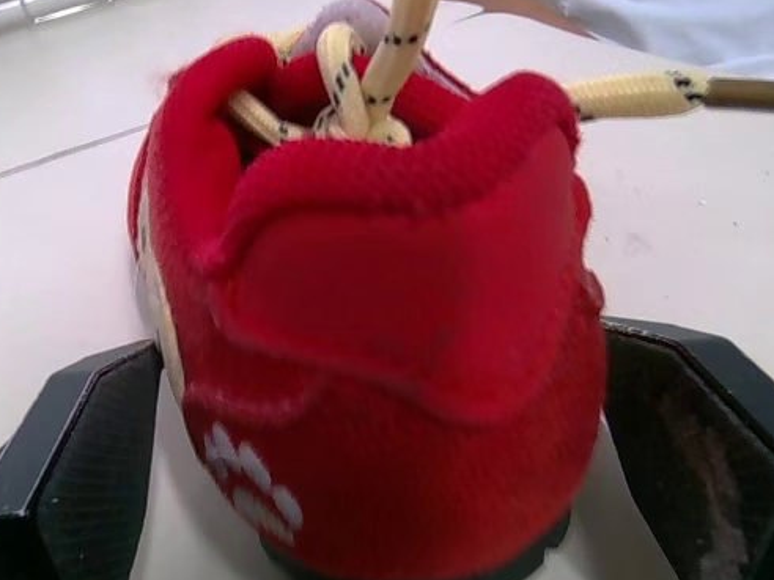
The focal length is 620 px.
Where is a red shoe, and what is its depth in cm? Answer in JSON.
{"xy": [383, 340], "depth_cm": 6.1}
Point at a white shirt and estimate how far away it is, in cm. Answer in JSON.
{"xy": [715, 11], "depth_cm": 42.6}
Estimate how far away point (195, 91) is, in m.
0.079
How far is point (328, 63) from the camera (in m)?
0.078
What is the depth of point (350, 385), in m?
0.061
